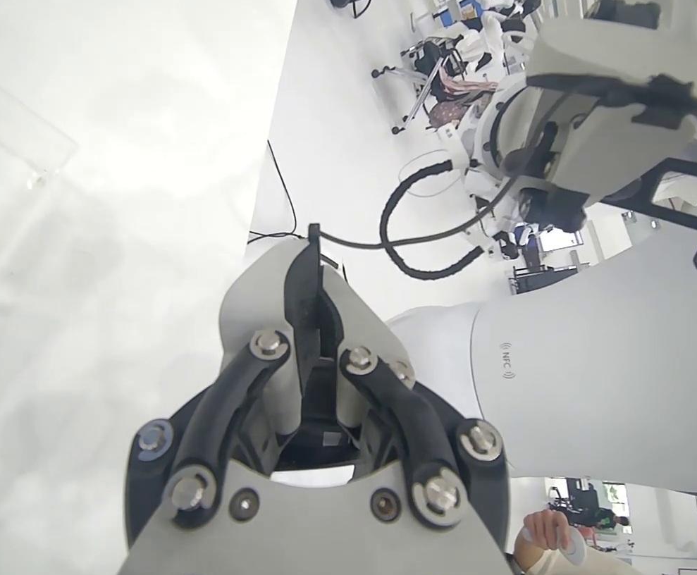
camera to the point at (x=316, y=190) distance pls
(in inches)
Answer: 71.2
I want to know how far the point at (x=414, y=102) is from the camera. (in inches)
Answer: 134.9
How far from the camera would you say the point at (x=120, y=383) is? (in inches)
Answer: 8.3
